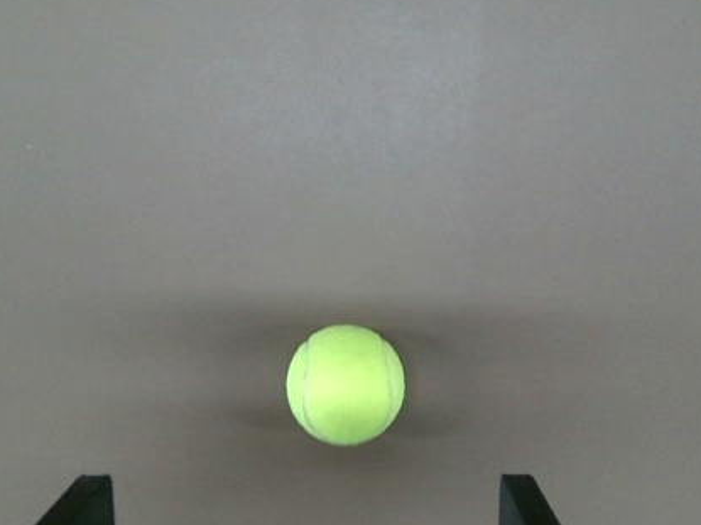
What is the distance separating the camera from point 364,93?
14.99 inches

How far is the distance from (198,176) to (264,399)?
141 millimetres

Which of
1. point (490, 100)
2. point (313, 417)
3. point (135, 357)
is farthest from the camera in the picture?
point (135, 357)

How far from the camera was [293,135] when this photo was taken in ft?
1.262

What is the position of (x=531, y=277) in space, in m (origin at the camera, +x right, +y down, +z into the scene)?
(0.108, 0.009, 0.391)

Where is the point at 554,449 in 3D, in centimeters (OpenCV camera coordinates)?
(12.5, 11.4, 40.3)

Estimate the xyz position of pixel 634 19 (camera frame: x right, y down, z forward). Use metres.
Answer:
(0.163, -0.140, 0.370)

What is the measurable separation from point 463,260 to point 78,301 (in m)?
0.235

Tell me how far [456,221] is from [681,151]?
13.7 centimetres

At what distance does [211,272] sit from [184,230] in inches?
1.18

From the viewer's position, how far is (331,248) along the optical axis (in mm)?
392

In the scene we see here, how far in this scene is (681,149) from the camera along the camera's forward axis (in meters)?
0.379

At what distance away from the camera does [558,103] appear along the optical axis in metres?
0.378

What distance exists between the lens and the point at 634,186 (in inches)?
15.06

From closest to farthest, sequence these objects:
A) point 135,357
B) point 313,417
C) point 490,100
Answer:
point 313,417 < point 490,100 < point 135,357

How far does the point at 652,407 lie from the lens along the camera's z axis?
1.304ft

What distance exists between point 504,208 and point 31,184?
0.932 ft

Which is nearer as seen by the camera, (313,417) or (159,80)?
(313,417)

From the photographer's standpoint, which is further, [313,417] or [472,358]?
[472,358]

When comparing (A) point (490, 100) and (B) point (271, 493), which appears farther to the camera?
(B) point (271, 493)

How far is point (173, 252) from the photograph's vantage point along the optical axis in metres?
0.395

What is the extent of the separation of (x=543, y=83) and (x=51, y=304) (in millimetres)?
323

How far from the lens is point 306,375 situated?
0.352m
